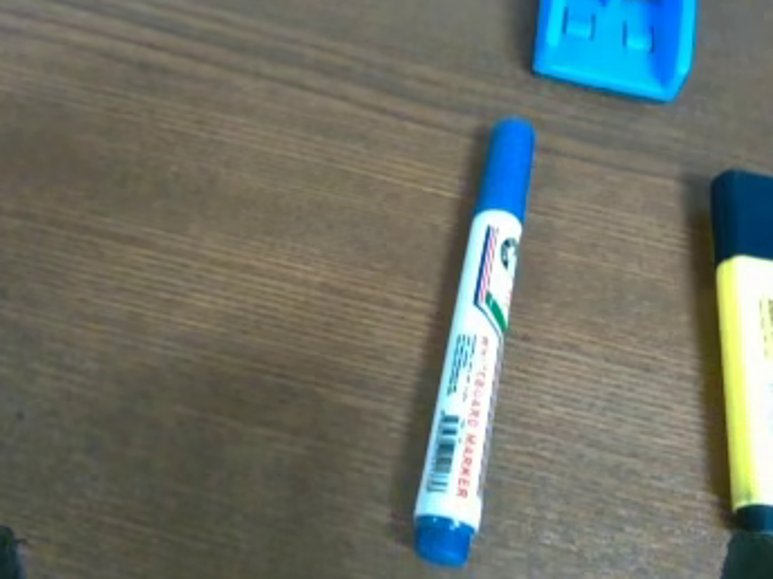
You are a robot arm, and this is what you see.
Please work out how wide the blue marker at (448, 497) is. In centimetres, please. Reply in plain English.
It measures about 1.4cm.
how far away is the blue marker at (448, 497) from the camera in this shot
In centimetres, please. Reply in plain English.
Looks like 17.4cm.
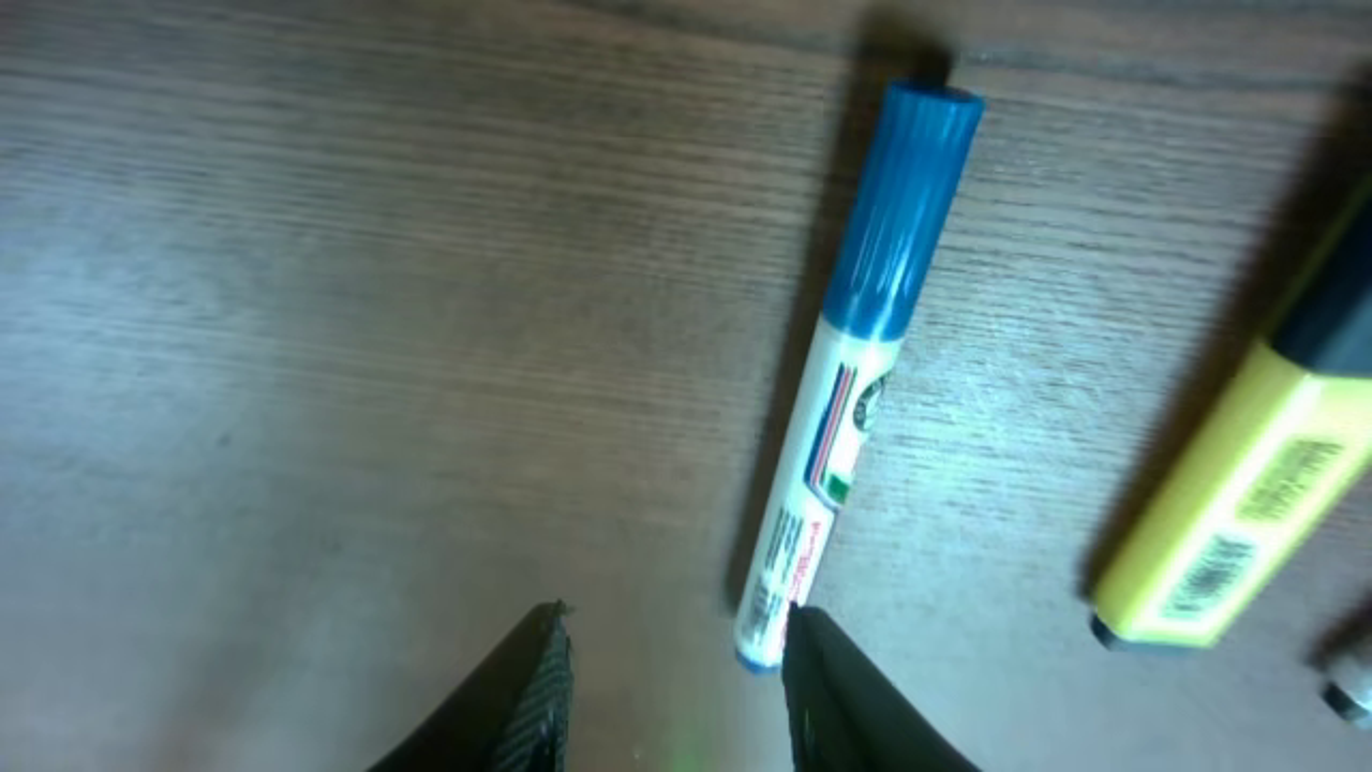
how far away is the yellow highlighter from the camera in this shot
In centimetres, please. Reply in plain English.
Looks like 12.5cm.
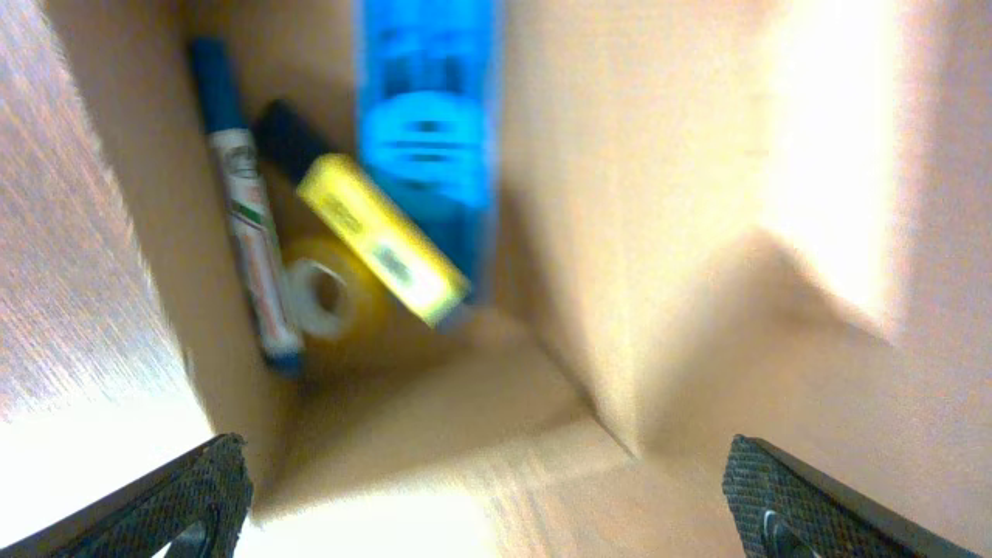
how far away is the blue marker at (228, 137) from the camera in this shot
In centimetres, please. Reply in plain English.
Looks like 20.7cm.
